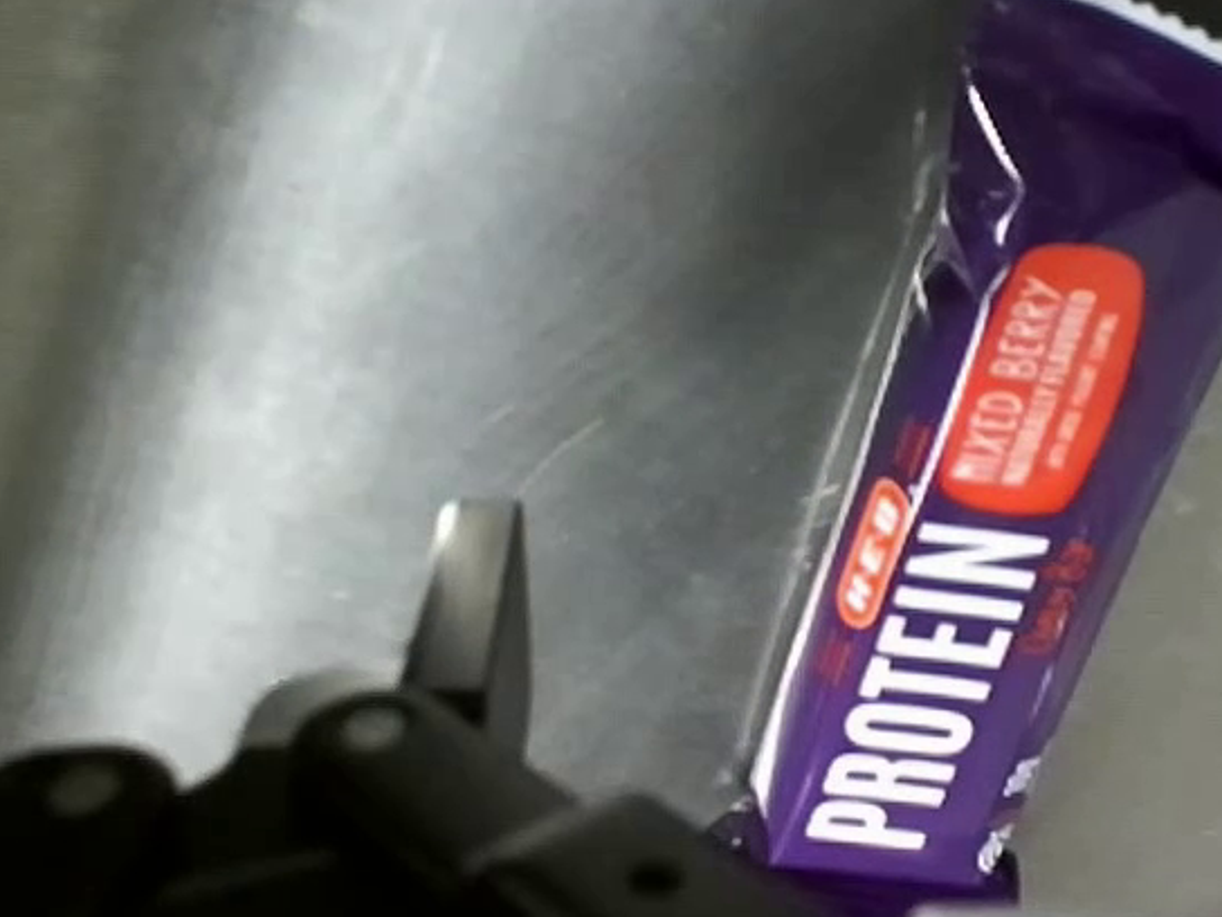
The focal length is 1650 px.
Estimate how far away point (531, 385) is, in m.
0.21
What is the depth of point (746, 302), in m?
0.20
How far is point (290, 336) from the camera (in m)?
0.20
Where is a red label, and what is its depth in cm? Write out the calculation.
Position in the image: (1047, 371)
Edge pixels: (974, 353), (1117, 406)
Size in pixels = sqrt((1117 - 974)**2 + (406 - 353)**2) = 153 px
True size ~ 1.9 cm
Distance = focal length * true size / size in pixels = 1650 * 1.9 / 153 = 20.5 cm
